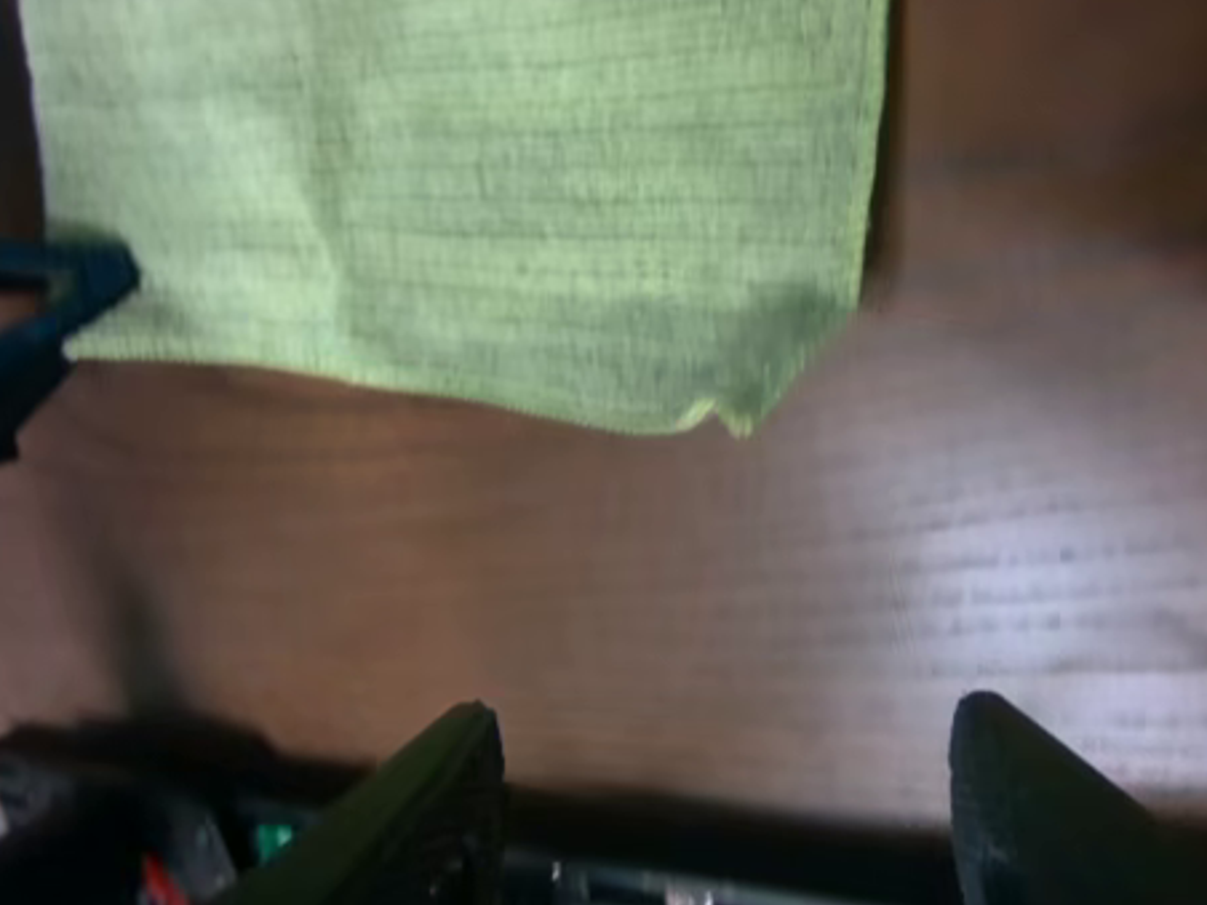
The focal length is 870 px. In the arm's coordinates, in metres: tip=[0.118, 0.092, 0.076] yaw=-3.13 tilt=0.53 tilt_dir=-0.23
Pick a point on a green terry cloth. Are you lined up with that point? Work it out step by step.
Green terry cloth: pixel (484, 185)
Going straight down, the gripper lands at: (941, 505)
Error right in the image ≈ -0.113 m
Error up in the image ≈ 0.059 m
Image right, in the arm's axes = (cos(yaw), sin(yaw)) = (cos(-3.13), sin(-3.13)) = (-1.000, -0.012)
Image up, in the arm's axes = (-sin(yaw), cos(yaw)) = (0.012, -1.000)
Move = error right · image right + error up · image up = -0.113 · (-1.000, -0.012) + 0.059 · (0.012, -1.000) = (0.114, -0.058) m
Goal = tip + move = (0.118, 0.092) + (0.114, -0.058) = (0.232, 0.034) m
Distance to move = √(0.114² + (-0.058)²) = 0.128 m
Lined up (within 0.02 m)? 0.128 ≥ 0.02, so no
